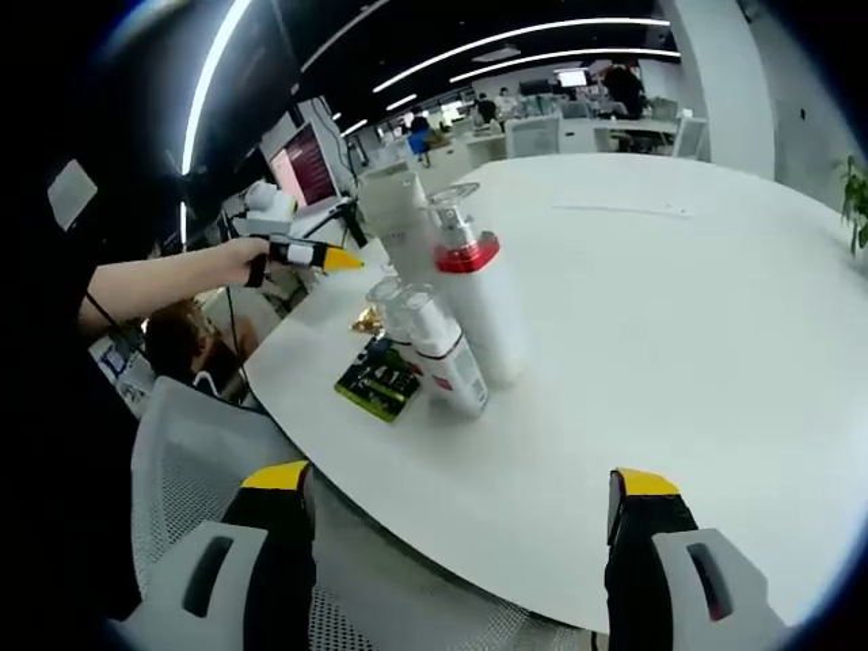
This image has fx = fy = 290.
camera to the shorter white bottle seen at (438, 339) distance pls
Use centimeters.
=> 17.7 centimeters
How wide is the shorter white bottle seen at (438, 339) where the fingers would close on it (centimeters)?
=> 3.4 centimeters
